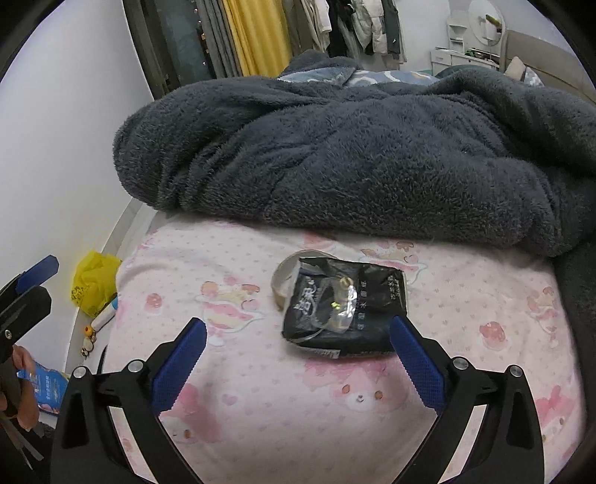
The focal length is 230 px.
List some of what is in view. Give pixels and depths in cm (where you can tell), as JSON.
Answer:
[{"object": "empty tape roll", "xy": [282, 277], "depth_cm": 15.7}, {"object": "bed", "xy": [231, 268], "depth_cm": 19.2}, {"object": "dark grey fleece blanket", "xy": [353, 149], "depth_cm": 16.9}, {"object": "blue packet", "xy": [44, 386]}, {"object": "black snack wrapper", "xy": [344, 309], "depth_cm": 12.3}]

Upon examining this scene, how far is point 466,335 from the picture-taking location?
0.366ft

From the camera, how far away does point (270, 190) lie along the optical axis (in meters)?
0.199

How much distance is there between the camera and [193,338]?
0.097 metres

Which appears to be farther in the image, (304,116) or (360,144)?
(304,116)

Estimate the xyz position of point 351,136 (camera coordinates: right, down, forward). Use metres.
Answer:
(0.046, -0.098, 0.174)

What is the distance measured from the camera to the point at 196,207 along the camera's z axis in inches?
9.06

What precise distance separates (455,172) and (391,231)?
75 millimetres

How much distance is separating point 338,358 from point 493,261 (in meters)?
0.161

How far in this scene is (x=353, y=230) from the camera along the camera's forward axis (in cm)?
19.3

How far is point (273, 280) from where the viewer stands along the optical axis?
15.7cm

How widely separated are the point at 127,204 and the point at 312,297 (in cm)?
161.5

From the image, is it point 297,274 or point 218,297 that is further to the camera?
point 218,297

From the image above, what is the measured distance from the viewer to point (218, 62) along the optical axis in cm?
121.2

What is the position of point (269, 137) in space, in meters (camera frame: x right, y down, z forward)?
(-0.028, -0.111, 0.204)

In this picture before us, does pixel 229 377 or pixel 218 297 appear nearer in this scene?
pixel 229 377

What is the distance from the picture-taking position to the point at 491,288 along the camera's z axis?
0.132 meters

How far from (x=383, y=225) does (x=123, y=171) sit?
11.62 inches
